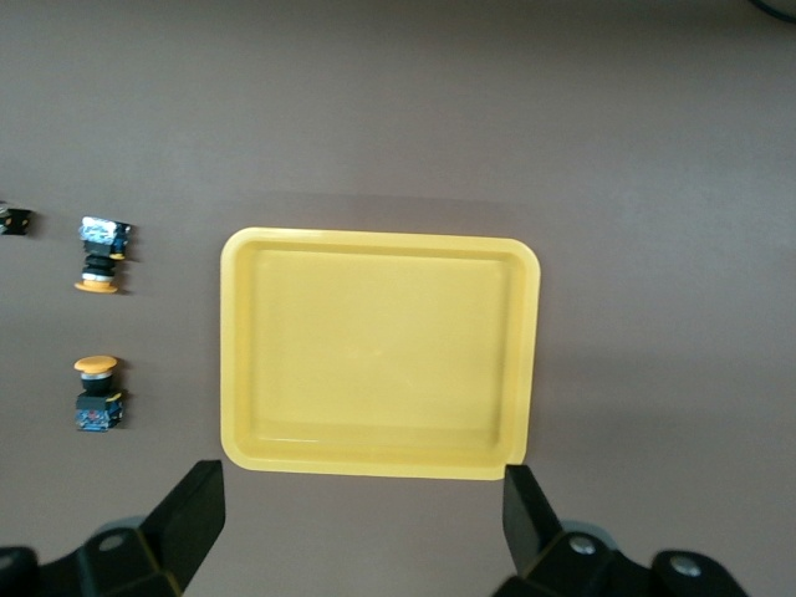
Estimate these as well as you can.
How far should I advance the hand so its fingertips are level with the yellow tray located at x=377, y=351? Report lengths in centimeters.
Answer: Approx. 37.1 centimeters
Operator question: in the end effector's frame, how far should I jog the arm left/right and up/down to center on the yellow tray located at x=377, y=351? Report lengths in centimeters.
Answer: Left 1.2 centimeters and down 4.0 centimeters
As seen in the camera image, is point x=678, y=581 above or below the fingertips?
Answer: Below
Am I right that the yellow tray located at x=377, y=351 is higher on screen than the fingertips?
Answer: Yes
